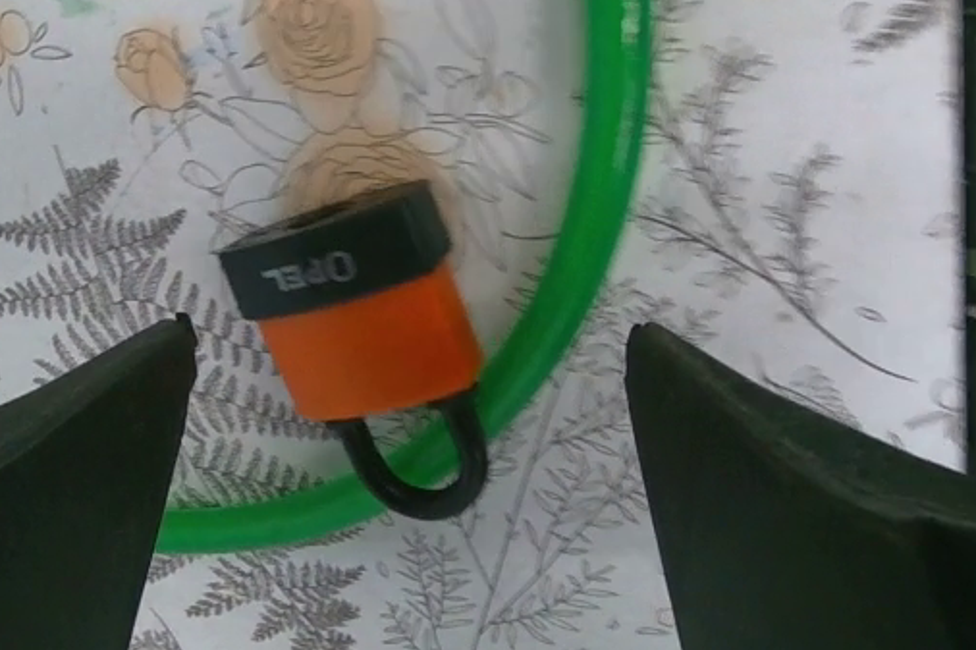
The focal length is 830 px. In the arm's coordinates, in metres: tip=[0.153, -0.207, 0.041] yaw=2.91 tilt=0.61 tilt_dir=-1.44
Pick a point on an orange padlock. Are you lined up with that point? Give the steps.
Orange padlock: at (373, 340)
Spot straight below the gripper: (428, 305)
Offset right in the image ≈ -0.010 m
Offset up in the image ≈ -0.007 m
Image right, in the arm's axes = (cos(yaw), sin(yaw)) = (cos(2.91), sin(2.91)) = (-0.973, 0.230)
Image up, in the arm's axes = (-sin(yaw), cos(yaw)) = (-0.230, -0.973)
Move = offset right · image right + offset up · image up = -0.010 · (-0.973, 0.230) + (-0.007) · (-0.230, -0.973) = (0.011, 0.005) m
New position = tip + move = (0.153, -0.207) + (0.011, 0.005) = (0.164, -0.202) m
Distance to move = √(0.011² + 0.005²) = 0.012 m
Lined up (within 0.02 m)? 0.012 < 0.02, so yes
